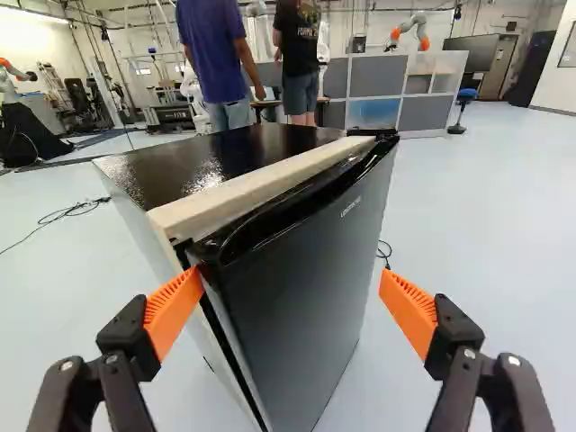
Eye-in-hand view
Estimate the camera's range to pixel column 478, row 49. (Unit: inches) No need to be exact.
~239 in
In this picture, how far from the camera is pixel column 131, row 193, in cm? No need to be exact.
~27 cm
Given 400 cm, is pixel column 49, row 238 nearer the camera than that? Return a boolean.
True
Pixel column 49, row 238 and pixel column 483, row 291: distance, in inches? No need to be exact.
~115 in
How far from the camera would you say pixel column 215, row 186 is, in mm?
~270 mm
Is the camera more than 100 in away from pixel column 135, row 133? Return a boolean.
True
